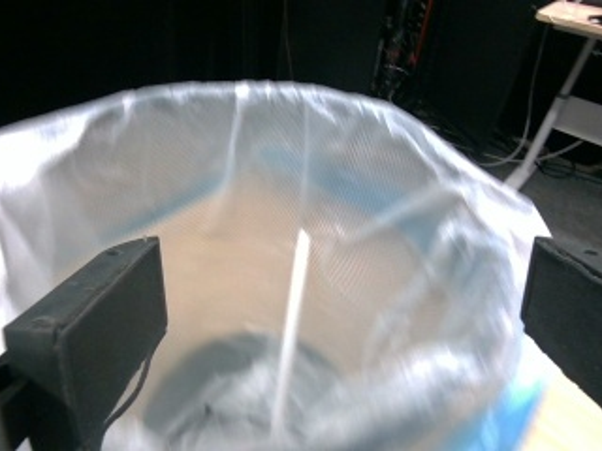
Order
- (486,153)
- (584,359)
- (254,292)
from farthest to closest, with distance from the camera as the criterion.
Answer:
(486,153), (254,292), (584,359)

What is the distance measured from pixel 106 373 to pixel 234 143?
0.236 m

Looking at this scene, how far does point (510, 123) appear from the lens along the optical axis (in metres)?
1.979

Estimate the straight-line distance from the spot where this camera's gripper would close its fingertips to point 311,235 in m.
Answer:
0.218

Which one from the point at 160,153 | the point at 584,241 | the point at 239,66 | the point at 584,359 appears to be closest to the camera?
the point at 584,359

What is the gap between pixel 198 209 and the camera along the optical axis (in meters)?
0.317

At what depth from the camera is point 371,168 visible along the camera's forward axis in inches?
10.65

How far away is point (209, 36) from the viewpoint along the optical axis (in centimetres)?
176.2

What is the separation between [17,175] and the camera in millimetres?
196

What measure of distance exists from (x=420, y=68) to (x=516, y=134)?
0.582m

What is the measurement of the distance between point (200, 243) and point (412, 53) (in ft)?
6.691

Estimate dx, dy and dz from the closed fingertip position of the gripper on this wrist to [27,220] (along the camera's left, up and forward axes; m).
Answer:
(0.146, 0.009, 0.090)

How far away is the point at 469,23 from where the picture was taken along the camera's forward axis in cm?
174.5

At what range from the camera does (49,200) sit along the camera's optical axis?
0.218 m

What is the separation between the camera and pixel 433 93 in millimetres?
2078

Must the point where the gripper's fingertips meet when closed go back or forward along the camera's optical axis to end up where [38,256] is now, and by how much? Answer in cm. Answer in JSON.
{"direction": "forward", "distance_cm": 10.2}

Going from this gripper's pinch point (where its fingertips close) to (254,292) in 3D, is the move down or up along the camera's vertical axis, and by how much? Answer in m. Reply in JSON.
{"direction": "down", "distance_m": 0.051}

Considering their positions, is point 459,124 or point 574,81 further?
point 459,124

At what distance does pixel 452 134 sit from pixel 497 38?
49.4 cm

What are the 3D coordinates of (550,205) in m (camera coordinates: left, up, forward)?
(-1.074, 0.085, 1.732)

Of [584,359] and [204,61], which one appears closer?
[584,359]

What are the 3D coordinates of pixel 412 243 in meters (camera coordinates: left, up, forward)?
(-0.071, -0.011, 0.257)

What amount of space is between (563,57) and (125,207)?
2.014m

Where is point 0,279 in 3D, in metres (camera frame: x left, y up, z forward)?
(0.120, -0.022, 0.165)

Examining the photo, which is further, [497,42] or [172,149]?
[497,42]

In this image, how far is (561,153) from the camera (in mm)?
1896

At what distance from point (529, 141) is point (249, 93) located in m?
2.071
